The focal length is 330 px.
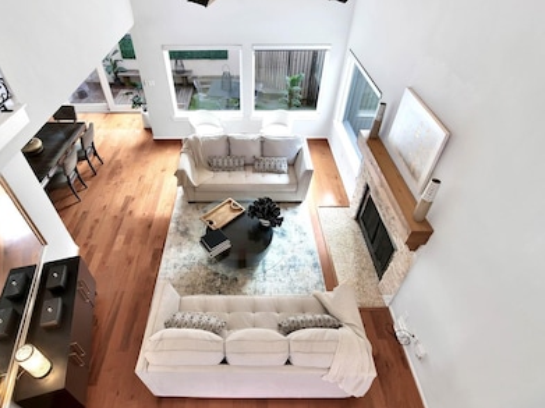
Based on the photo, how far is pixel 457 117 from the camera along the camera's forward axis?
2.79m

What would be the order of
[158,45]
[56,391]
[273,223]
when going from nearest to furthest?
1. [56,391]
2. [273,223]
3. [158,45]

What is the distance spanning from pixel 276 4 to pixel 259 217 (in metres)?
3.40

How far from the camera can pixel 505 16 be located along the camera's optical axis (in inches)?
90.8

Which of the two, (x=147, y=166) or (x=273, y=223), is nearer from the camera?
(x=273, y=223)

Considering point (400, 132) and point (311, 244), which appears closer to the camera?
point (400, 132)

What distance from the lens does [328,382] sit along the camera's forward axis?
9.86 ft

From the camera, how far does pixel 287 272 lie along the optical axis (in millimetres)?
4397

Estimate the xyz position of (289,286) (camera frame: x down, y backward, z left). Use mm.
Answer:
(1010, -4254, -176)

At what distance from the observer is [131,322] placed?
3.72m

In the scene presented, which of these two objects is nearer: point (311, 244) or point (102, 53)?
point (102, 53)

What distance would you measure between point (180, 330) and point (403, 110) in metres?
3.04

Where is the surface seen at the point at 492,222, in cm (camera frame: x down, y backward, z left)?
(11, -247, -151)

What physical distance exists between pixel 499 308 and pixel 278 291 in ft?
7.58

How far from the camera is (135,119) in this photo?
7.06m

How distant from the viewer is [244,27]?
525cm

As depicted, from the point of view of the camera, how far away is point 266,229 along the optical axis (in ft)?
14.4

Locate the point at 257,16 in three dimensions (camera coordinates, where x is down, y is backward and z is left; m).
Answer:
(-3.04, -5.15, 0.27)

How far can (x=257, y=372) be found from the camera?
9.44 feet

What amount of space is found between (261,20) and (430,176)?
3.77 metres

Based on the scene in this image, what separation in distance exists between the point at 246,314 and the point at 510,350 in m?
2.07

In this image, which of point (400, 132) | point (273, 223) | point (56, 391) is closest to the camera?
point (56, 391)

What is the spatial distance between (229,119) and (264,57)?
1294 millimetres
